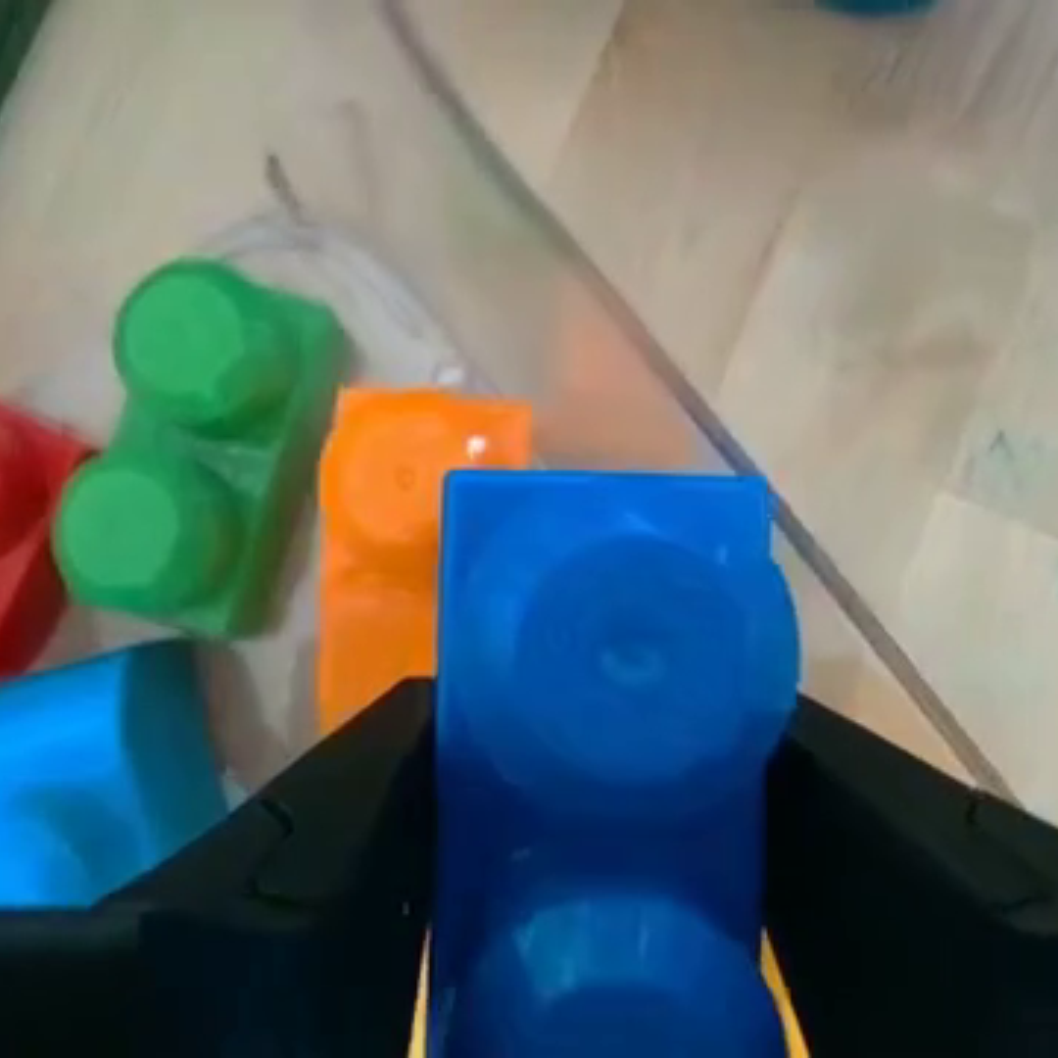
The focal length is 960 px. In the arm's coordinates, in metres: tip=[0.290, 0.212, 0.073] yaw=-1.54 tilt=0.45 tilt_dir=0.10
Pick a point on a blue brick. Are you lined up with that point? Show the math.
Blue brick: at (606, 692)
Going straight down, the gripper lands at: (580, 704)
Gap right in the image ≈ 0.000 m
Gap up in the image ≈ 0.004 m
Image right, in the arm's axes = (cos(yaw), sin(yaw)) = (cos(-1.54), sin(-1.54)) = (0.031, -1.000)
Image up, in the arm's axes = (-sin(yaw), cos(yaw)) = (1.000, 0.031)
Move = gap right * image right + gap up * image up = 0.000 * (0.031, -1.000) + 0.004 * (1.000, 0.031) = (0.004, 0.000) m
Goal = tip + move = (0.290, 0.212) + (0.004, 0.000) = (0.294, 0.212) m
Distance to move = sqrt(0.004^2 + 0.000^2) = 0.004 m
Lined up (within 0.02 m)? 0.004 < 0.02, so yes
